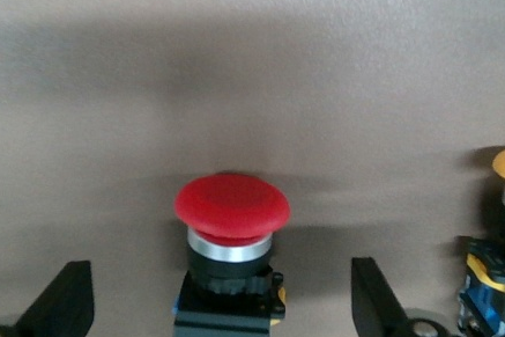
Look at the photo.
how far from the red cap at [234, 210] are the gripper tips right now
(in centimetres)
Straight-line range from the fingertips to the red cap at [234, 210]: 3.2 cm.
